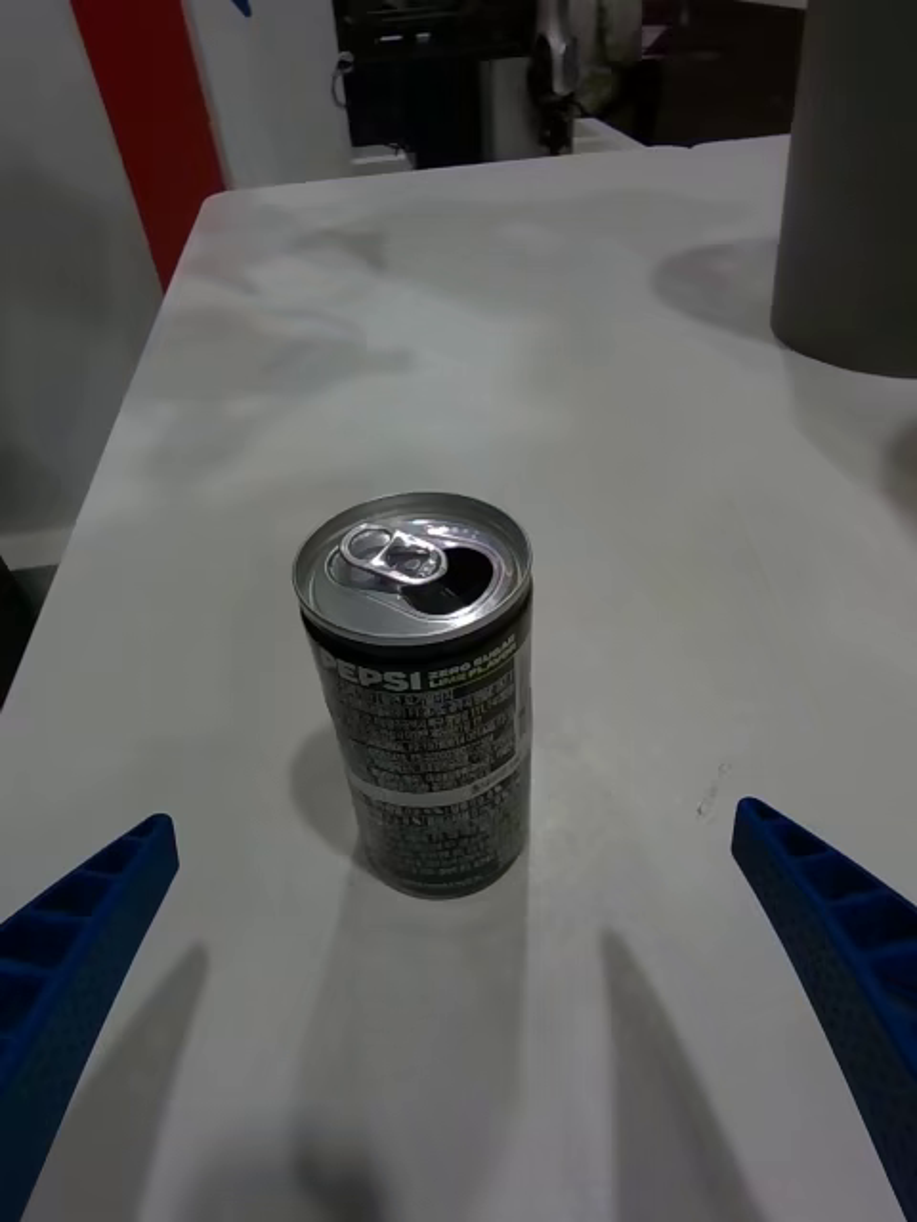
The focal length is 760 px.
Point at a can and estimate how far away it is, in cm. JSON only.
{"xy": [419, 638], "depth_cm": 14.4}
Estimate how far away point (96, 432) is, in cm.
114.5
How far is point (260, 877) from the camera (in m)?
0.218
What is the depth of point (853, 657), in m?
0.274
